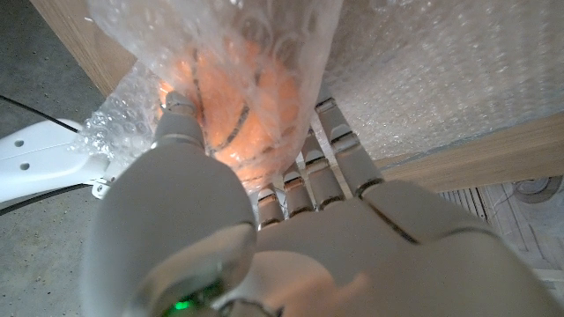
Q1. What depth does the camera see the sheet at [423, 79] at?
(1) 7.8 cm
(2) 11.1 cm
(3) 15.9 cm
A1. 3

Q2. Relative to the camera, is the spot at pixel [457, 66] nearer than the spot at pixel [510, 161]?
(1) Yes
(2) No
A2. 1

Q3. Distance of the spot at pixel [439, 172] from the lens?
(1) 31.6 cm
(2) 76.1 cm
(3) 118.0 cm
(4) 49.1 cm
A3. 1

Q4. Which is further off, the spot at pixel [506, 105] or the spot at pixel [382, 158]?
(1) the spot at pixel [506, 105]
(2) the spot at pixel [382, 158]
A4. 2

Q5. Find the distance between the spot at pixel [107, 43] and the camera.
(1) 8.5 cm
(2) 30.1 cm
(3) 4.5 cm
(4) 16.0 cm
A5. 4

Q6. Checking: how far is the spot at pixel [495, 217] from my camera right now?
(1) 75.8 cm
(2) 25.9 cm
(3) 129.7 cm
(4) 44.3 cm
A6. 4

